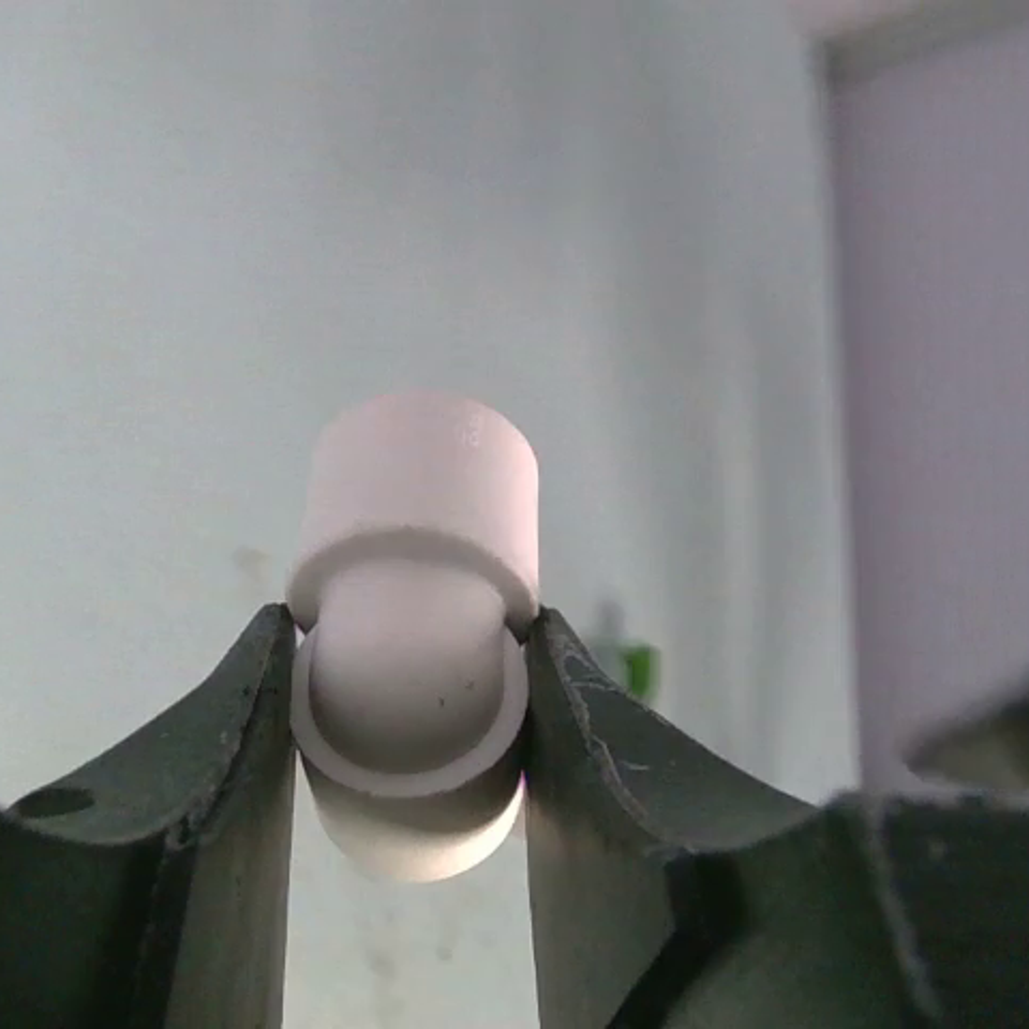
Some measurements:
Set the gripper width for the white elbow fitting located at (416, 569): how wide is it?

Roughly 2.8 cm.

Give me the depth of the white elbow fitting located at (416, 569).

Looks like 12.3 cm.

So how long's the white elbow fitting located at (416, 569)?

Maybe 6.9 cm.

